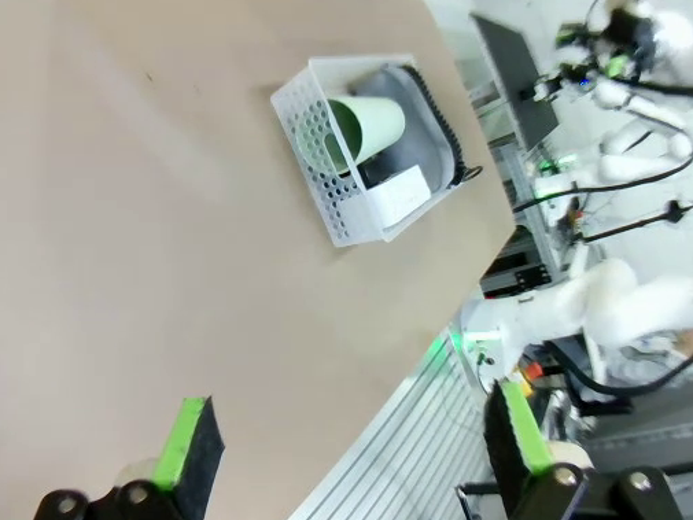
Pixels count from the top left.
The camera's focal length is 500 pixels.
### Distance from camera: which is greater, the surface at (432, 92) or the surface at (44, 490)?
The surface at (432, 92).

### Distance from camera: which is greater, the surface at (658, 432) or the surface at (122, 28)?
The surface at (658, 432).

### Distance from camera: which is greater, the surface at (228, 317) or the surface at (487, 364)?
The surface at (487, 364).

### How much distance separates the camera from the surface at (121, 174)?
377 millimetres.

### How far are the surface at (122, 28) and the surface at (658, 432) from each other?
3769 millimetres.

